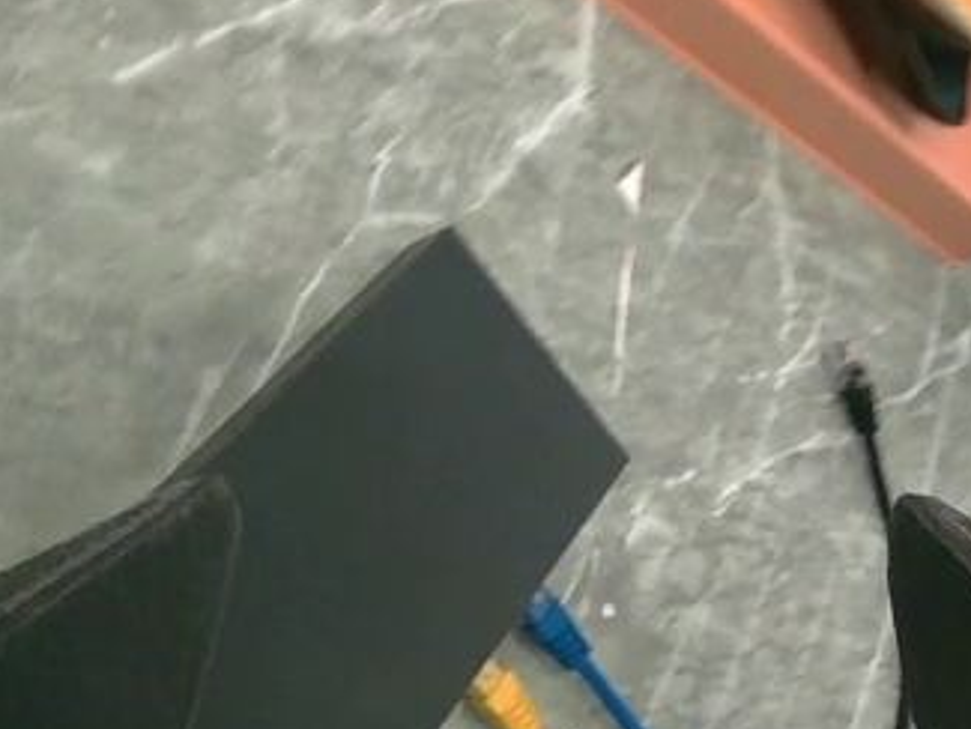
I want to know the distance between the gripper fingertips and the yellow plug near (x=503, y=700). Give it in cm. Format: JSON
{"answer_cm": 22.1}

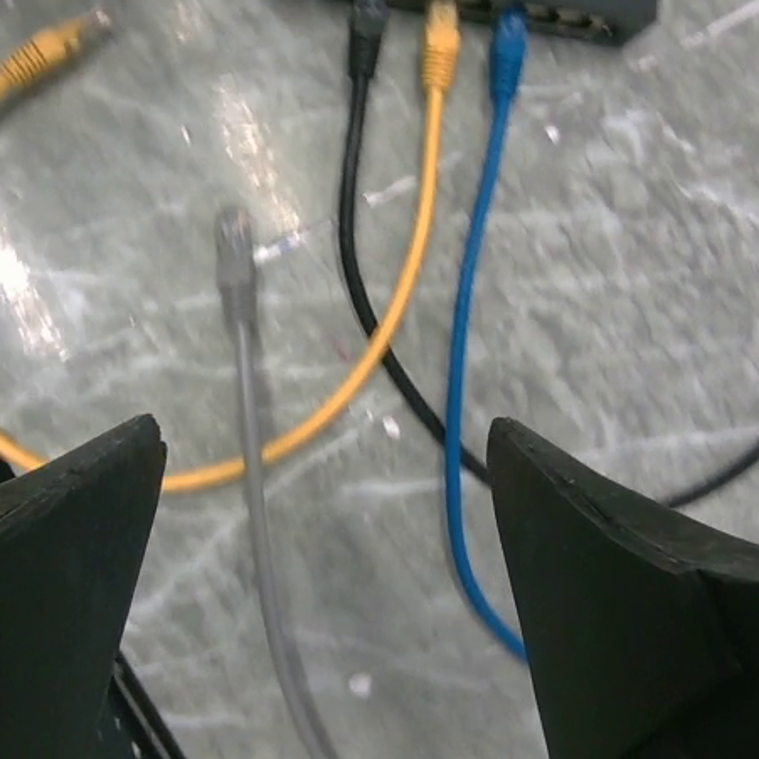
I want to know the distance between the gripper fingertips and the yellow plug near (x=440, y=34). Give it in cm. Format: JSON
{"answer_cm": 18.1}

